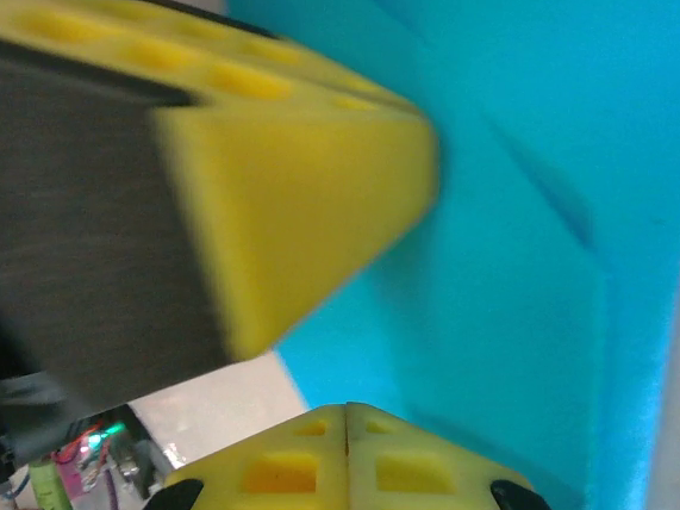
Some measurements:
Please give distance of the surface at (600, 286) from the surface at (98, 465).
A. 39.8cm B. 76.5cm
A.
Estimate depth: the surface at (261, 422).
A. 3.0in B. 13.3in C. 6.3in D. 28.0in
C.
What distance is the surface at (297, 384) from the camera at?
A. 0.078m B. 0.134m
B.
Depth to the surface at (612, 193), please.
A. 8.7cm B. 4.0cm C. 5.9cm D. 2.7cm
C.
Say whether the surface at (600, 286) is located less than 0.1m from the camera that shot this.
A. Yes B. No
A.
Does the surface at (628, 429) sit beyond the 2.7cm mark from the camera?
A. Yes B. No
A.
